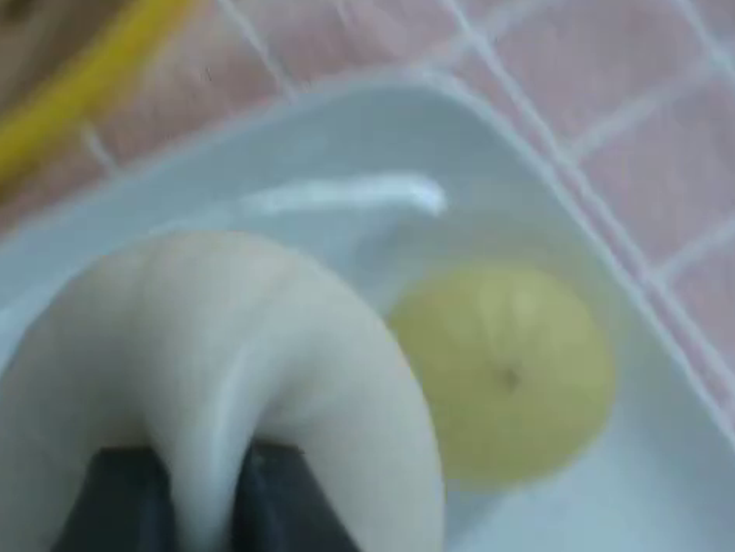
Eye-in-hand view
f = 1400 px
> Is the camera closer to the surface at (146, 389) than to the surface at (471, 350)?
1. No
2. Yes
2
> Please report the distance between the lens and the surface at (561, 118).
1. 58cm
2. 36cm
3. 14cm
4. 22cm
2
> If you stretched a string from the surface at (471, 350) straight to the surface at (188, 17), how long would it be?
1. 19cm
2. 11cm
2
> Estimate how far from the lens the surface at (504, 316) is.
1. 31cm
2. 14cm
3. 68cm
1
